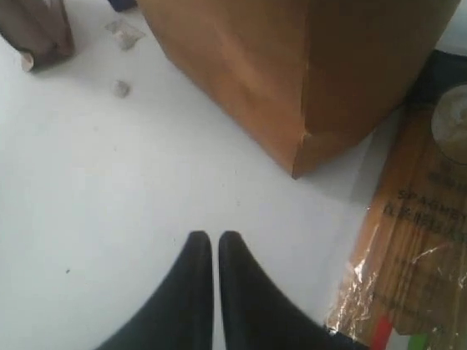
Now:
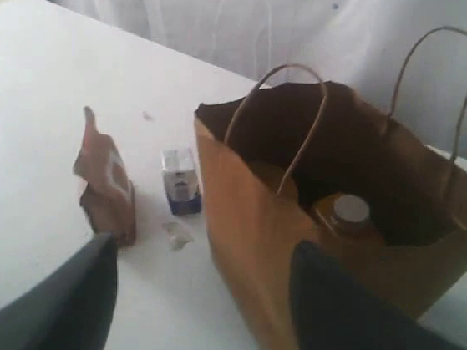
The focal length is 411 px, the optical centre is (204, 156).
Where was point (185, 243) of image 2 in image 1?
[136, 40]
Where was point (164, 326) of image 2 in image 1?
[123, 135]
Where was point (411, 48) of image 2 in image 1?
out of view
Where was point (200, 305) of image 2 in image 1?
[164, 104]
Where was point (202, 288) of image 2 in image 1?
[165, 86]
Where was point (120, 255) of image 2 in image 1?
[59, 70]
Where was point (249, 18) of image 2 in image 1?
out of view
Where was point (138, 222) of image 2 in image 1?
[75, 29]
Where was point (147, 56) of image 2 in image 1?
out of view
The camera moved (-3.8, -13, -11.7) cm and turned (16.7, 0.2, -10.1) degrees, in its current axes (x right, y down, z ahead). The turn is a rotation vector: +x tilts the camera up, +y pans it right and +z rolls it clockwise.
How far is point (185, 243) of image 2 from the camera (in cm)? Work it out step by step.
Same point in image 1: (136, 40)
Lens distortion: small
Without the rotation = (136, 40) rotated by (-16.7, -0.2, 10.1) degrees = (148, 152)
Parallax in y = 152 - 243 = -91 px
Pixels from centre = 152 - 156 = -4 px
Depth = (focal length · move down - pixels from centre · move ahead) / parallax = (411 · (-13) - (-4) · (-11.7)) / (-91) = (-5343 - 46.8) / (-91) = -5389.8 / (-91) = 59.2 cm
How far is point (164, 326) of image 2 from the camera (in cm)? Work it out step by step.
Same point in image 1: (123, 135)
Lens distortion: small
Without the rotation = (123, 135) rotated by (-16.7, -0.2, 10.1) degrees = (114, 242)
Parallax in y = 242 - 326 = -84 px
Pixels from centre = 242 - 156 = 86 px
Depth = (focal length · move down - pixels from centre · move ahead) / parallax = (411 · (-13) - 86 · (-11.7)) / (-84) = (-5343 - (-1006.2)) / (-84) = -4336.8 / (-84) = 51.6 cm
